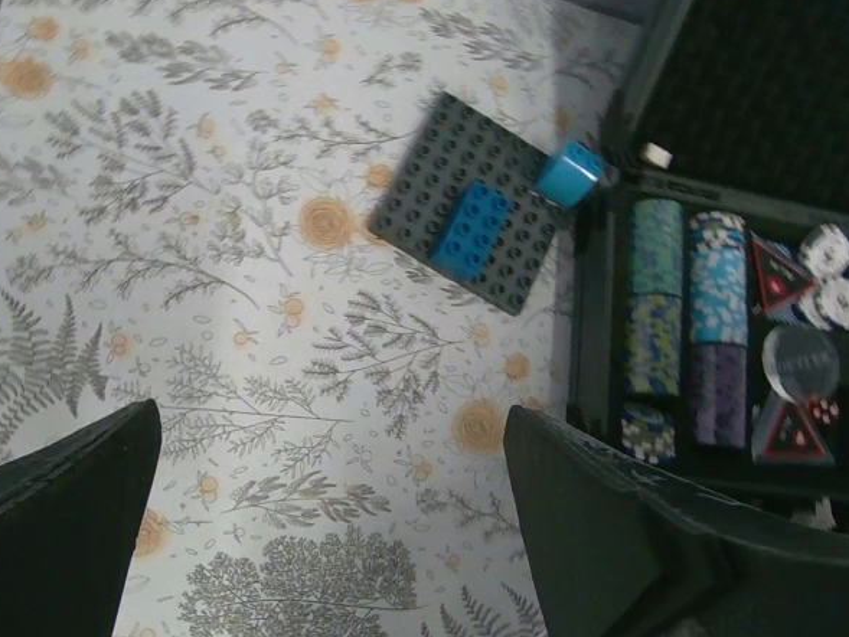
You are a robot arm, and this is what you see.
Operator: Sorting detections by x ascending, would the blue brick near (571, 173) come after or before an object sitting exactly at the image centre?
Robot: After
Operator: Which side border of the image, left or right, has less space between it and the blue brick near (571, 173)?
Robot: Right
